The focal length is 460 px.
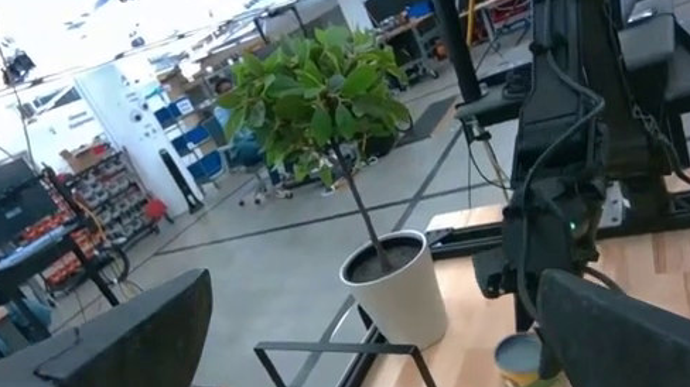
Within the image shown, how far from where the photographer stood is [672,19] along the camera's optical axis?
3.691ft

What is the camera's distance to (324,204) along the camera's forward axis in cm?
481.5

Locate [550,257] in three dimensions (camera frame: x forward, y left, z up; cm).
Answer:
(40.1, -18.0, -5.6)

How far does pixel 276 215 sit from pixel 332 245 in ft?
5.266

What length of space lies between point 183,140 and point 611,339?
6.382 metres

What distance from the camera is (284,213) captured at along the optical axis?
509.8 cm

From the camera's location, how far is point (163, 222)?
6.449 meters

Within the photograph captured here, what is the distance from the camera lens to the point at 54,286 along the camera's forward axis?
3919mm

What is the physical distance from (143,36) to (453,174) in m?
4.131

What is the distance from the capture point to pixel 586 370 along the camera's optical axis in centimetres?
8.9

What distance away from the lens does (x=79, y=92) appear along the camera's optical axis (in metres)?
5.358

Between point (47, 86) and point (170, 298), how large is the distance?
20.029 feet

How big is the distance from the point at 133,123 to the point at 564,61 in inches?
239.87

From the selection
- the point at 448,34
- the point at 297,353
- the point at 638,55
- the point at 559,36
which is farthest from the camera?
the point at 297,353

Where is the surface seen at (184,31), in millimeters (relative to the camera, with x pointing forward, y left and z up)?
(5682, 1992, 2004)

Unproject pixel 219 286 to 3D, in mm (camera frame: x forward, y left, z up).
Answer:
(3963, 1098, -812)

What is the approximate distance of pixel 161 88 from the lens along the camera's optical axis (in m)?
5.832

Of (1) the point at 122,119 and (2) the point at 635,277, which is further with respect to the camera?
(1) the point at 122,119

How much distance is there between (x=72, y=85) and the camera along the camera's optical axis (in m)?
5.284

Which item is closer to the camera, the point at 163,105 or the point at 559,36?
the point at 559,36

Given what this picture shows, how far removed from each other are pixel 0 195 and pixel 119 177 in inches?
115.58

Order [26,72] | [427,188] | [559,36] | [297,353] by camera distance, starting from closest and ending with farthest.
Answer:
[559,36] < [297,353] < [427,188] < [26,72]

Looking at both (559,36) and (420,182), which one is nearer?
(559,36)
